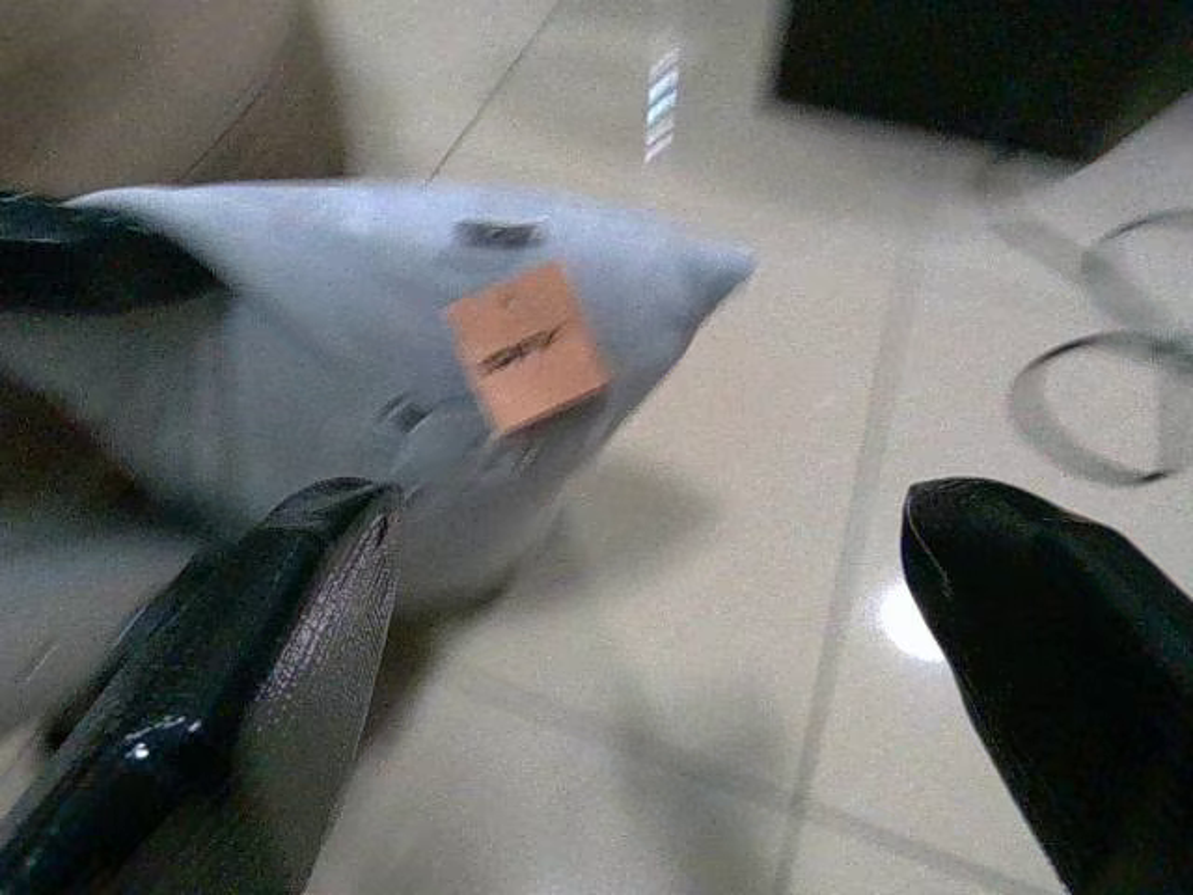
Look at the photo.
- width of the orange tag located at (528, 353): 4.5cm
- estimated depth of the pillow located at (308, 371): 28.3cm
- measured depth of the orange tag located at (528, 353): 26.9cm
